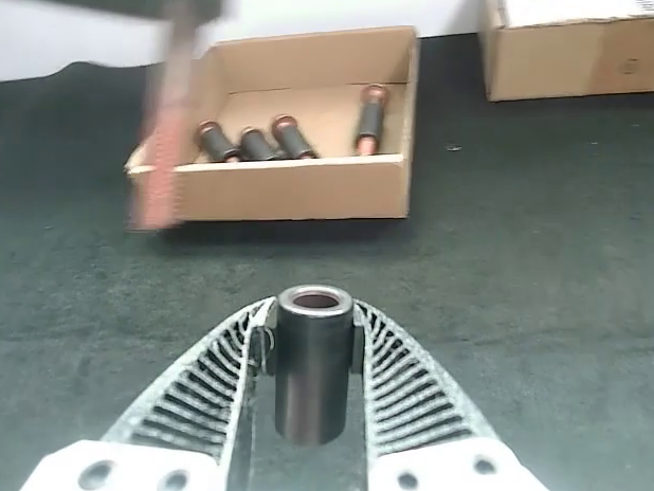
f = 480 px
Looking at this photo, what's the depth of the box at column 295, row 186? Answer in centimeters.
26.1
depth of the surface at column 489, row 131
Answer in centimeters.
32.4
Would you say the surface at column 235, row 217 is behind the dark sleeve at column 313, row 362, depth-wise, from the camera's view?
Yes.
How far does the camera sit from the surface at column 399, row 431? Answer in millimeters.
87
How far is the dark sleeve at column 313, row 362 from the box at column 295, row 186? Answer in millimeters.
159
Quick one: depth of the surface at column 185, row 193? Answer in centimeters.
28.0
